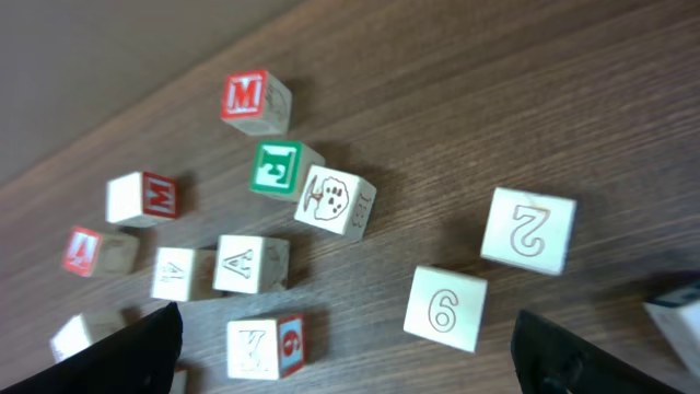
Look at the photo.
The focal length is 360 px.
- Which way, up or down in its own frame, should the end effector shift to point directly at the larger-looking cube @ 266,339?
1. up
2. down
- 2. down
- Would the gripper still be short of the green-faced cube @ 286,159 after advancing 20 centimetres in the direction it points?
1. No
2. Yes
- 1. No
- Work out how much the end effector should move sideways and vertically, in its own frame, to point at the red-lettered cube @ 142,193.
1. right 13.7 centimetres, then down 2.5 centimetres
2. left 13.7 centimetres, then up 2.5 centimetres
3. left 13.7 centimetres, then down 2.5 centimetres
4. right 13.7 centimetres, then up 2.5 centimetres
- 3. left 13.7 centimetres, then down 2.5 centimetres
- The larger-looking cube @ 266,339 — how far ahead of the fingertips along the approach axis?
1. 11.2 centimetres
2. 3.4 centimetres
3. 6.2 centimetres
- 3. 6.2 centimetres
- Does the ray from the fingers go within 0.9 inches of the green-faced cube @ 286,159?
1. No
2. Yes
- 1. No
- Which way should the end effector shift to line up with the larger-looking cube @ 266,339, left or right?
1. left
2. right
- 1. left
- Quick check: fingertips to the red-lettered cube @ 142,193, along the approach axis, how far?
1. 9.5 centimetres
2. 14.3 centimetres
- 2. 14.3 centimetres
